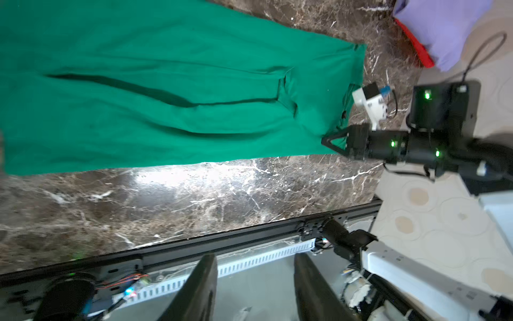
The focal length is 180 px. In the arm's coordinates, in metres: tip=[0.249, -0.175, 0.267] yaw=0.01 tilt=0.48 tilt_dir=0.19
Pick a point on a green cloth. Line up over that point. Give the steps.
Green cloth: at (134, 83)
Where the gripper would land: (186, 138)
Offset right in the picture ≈ -0.058 m
Offset up in the picture ≈ 0.083 m
Picture right, in the arm's axes = (cos(yaw), sin(yaw)) = (cos(0.01), sin(0.01)) = (1.000, 0.010)
Picture up, in the arm's axes = (-sin(yaw), cos(yaw)) = (-0.010, 1.000)
Move = offset right * picture right + offset up * picture up = -0.058 * (1.000, 0.010) + 0.083 * (-0.010, 1.000) = (-0.059, 0.082) m
Goal = tip + move = (0.249, -0.175) + (-0.059, 0.082) = (0.190, -0.093) m
Length of the move = sqrt((-0.059)^2 + 0.082^2) = 0.101 m
Lined up before the move (within 0.02 m)? 0.101 >= 0.02, so no
